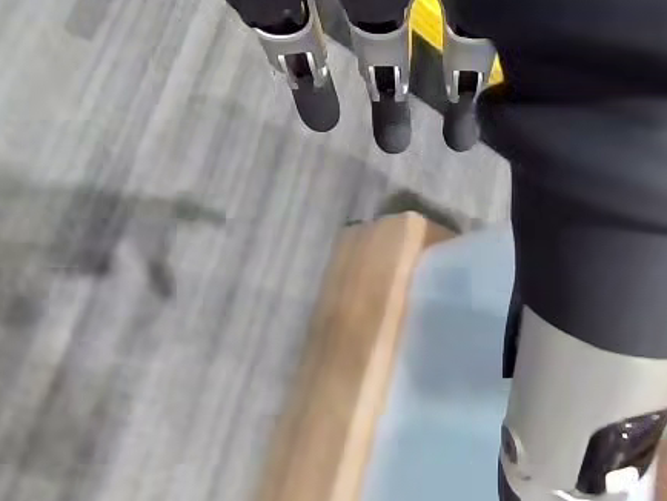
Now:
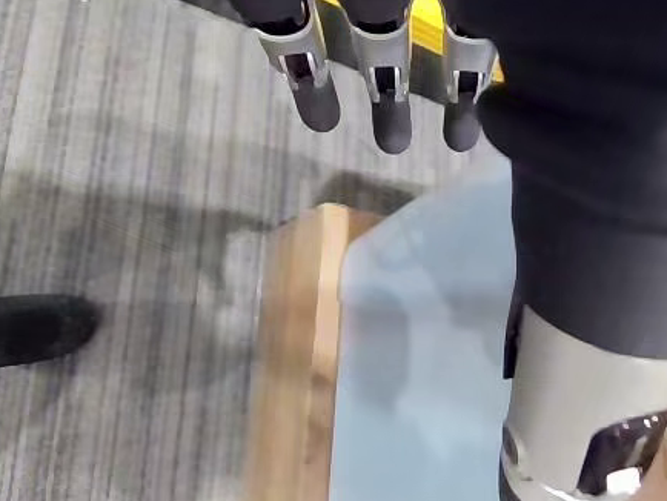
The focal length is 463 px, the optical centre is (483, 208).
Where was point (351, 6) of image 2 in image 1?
on the gripper
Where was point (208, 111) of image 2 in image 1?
hidden
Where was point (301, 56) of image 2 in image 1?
on the gripper
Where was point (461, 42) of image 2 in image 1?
on the gripper
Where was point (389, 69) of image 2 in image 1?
on the gripper
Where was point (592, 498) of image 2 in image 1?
on the gripper
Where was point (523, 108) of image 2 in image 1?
on the gripper
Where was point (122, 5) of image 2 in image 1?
out of view
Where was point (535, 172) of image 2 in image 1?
on the gripper
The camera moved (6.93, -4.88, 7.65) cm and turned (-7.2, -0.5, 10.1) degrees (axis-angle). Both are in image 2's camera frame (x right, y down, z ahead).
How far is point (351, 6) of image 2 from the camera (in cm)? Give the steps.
Same point in image 1: it moves with the camera, so can't triangulate
Estimated depth: about 12.6 cm
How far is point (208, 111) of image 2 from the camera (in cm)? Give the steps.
Same point in image 1: hidden, so can't triangulate
Estimated depth: about 57.1 cm
